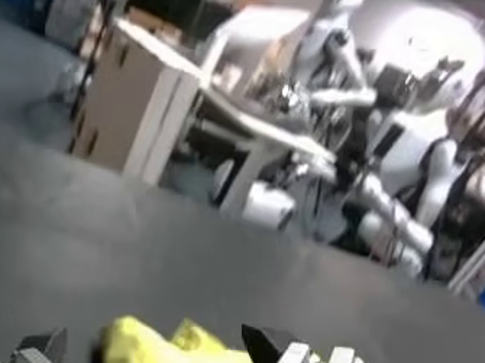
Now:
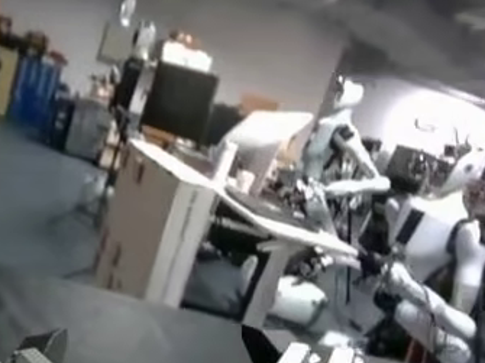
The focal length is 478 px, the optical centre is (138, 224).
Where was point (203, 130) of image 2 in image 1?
[193, 20]
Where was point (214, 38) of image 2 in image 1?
out of view
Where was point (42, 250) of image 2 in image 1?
[14, 136]
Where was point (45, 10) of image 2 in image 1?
out of view
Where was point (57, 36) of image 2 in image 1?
out of view
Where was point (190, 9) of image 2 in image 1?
out of view
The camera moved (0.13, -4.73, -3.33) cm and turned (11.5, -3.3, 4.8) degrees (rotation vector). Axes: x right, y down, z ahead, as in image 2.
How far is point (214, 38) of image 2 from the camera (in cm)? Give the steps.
In image 1: out of view, so can't triangulate
Depth by eye ≈ 556.7 cm
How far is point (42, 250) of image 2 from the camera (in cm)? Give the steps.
In image 1: (14, 136)
Lens distortion: small
Corrected for the turn = (14, 136) rotated by (-11.5, 3.3, -4.8) degrees = (42, 243)
Parallax in y = 243 − 250 = -7 px, too small to triangulate
Depth by eye ≈ 285.0 cm
